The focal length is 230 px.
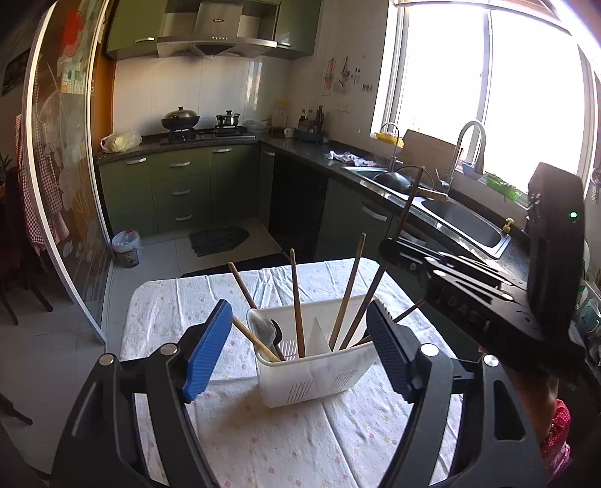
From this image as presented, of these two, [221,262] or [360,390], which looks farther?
[221,262]

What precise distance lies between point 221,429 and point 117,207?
5.748 feet

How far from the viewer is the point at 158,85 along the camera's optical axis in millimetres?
1371

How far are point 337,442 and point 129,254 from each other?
1.71 metres

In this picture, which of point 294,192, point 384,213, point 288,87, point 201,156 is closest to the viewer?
point 384,213

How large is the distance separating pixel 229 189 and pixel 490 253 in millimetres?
1755

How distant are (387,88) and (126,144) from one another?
1890mm

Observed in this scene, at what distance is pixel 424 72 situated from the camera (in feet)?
3.31

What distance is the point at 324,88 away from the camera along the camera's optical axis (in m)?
1.65

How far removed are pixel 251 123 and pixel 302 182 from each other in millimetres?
1191

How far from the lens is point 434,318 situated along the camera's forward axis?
2.230 feet

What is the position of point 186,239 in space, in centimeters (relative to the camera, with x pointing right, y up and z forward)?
(-93.4, 5.2, 176.7)

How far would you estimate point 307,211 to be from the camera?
1288mm

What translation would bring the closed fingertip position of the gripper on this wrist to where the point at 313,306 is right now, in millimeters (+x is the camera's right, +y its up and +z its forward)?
(16, -29, 105)

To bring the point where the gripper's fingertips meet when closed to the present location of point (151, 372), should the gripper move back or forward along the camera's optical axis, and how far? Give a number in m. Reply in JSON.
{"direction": "back", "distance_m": 0.073}

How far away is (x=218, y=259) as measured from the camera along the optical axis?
162.8 centimetres

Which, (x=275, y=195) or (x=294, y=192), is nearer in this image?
(x=294, y=192)

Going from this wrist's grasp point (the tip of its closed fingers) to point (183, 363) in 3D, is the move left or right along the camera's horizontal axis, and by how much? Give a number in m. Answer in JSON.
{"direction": "left", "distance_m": 0.042}

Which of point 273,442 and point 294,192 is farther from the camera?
point 294,192

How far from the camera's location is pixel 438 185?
91.3cm

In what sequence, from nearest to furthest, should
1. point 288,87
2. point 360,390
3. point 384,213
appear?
1. point 360,390
2. point 384,213
3. point 288,87

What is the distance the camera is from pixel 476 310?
0.08m

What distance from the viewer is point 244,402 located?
26.1 cm

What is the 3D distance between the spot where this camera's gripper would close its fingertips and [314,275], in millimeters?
388

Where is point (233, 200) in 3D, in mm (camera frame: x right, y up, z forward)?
(-541, 378, 1838)

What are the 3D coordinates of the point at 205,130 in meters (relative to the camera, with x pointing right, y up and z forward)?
(-0.843, 1.048, 1.783)

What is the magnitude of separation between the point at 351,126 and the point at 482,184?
106.2cm
